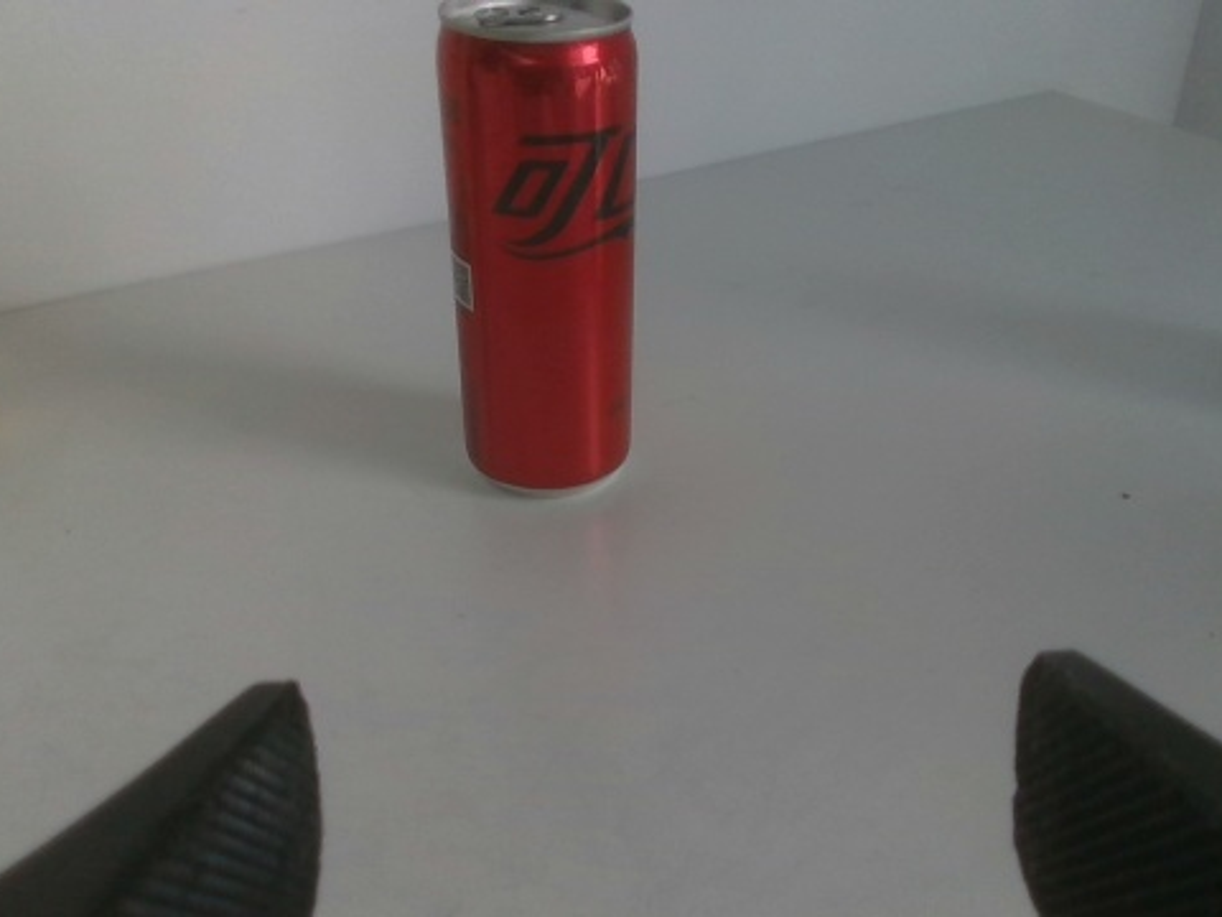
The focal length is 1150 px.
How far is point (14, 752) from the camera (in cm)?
29.1
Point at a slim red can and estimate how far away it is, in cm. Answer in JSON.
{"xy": [535, 59], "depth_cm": 29.0}
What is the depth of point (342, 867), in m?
0.263
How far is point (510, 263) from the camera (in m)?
0.328
